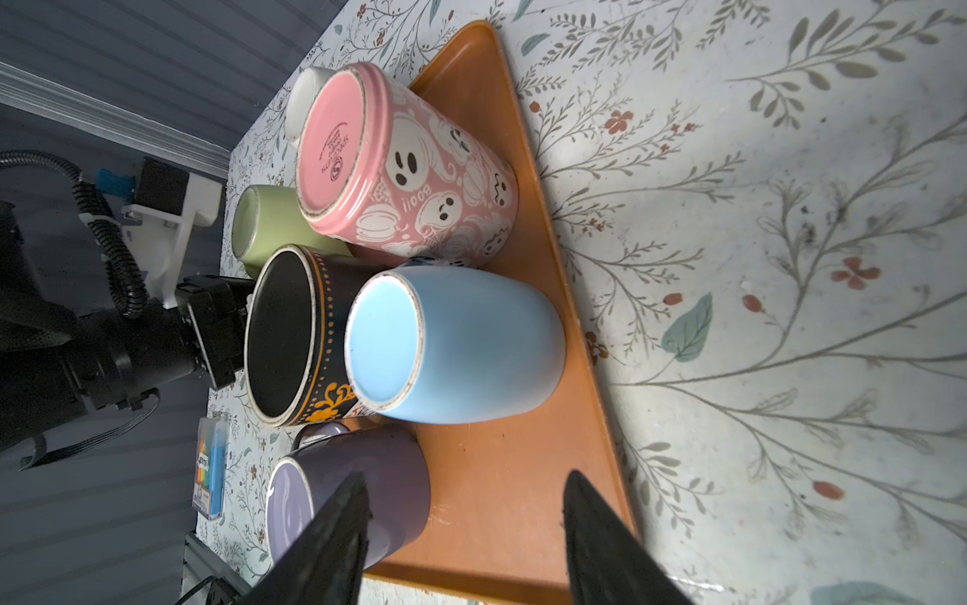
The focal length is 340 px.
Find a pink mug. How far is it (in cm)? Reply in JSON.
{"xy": [404, 187], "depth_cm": 16.6}
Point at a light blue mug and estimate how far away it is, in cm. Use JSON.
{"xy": [455, 337], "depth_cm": 14.2}
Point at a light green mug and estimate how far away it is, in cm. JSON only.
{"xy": [270, 223], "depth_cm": 27.0}
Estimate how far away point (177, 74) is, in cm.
59.3
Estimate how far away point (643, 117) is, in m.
0.191
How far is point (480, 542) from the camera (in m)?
0.224
